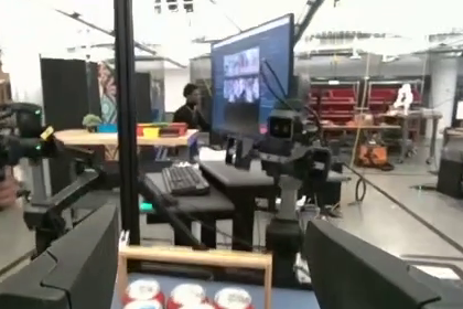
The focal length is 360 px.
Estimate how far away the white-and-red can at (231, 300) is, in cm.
54.5
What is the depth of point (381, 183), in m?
5.269
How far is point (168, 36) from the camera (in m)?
5.297
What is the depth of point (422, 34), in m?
5.183
